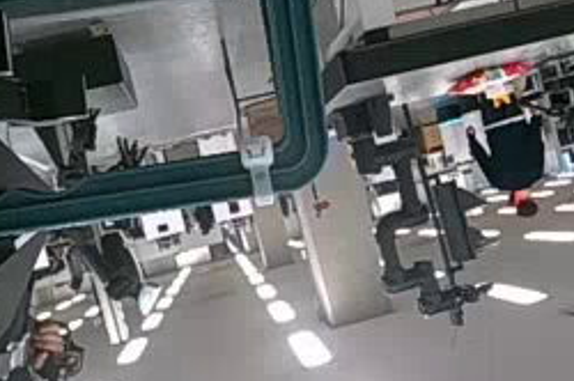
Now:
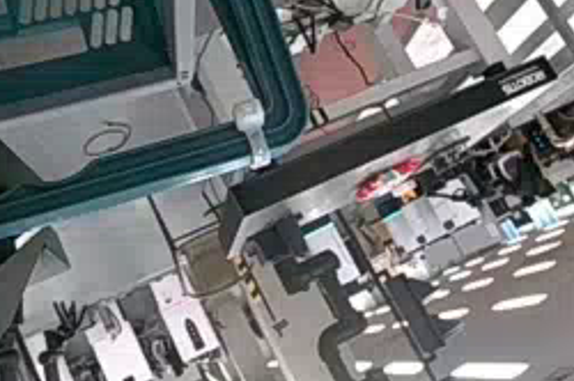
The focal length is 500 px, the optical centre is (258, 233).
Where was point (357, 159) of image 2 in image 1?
[468, 49]
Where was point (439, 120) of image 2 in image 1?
[566, 23]
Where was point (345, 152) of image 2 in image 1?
[459, 40]
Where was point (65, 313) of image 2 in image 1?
[127, 150]
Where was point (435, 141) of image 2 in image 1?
[552, 46]
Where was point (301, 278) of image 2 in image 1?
[376, 161]
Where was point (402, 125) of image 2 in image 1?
[530, 20]
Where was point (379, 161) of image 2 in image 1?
[489, 57]
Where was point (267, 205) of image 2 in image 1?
[368, 79]
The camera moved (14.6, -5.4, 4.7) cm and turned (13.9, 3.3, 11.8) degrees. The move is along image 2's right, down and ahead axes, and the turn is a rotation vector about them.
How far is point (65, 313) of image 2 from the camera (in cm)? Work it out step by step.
In image 1: (127, 150)
Lens distortion: small
Corrected for the turn = (127, 150) rotated by (-13.9, -3.3, -11.8) degrees = (94, 303)
Disparity in x = 94 - 65 = 29 px
Pixels from centre = 94 - 258 = -164 px
Depth = (focal length * move right - pixels from centre * move ahead) / disparity = (500 * 14.6 - (-164) * 4.7) / 29 = (7300 - (-770.8)) / 29 = 8070.8 / 29 = 278.3 cm
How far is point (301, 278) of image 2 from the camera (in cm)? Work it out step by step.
In image 1: (376, 161)
Lens distortion: small
Corrected for the turn = (376, 161) rotated by (-13.9, -3.3, -11.8) degrees = (341, 263)
Disparity in x = 341 - 301 = 40 px
Pixels from centre = 341 - 258 = 83 px
Depth = (focal length * move right - pixels from centre * move ahead) / disparity = (500 * 14.6 - 83 * 4.7) / 40 = (7300 - 390.1) / 40 = 6909.9 / 40 = 172.7 cm
